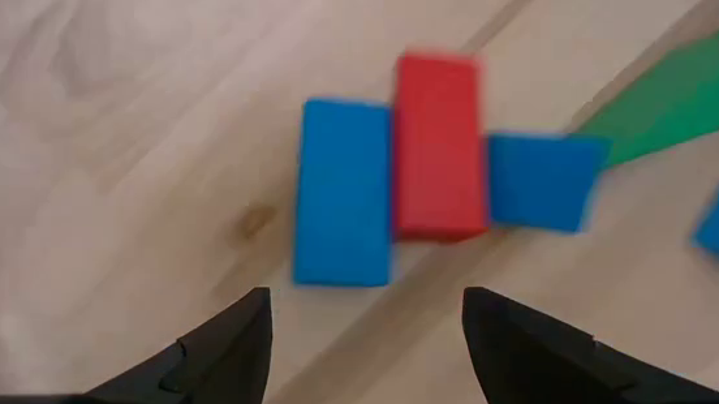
Q: In the image from the wrist camera, what shift lines the gripper up on the green block at (676, 106)? I need it in inches. Tell me briefly.
A: Jog 4 inches to the right and 2 inches up.
Q: What's the approach-axis offset to the blue block at (343, 207) from the fingertips? I need it in inches. Tell me briefly.
A: 1 inch ahead.
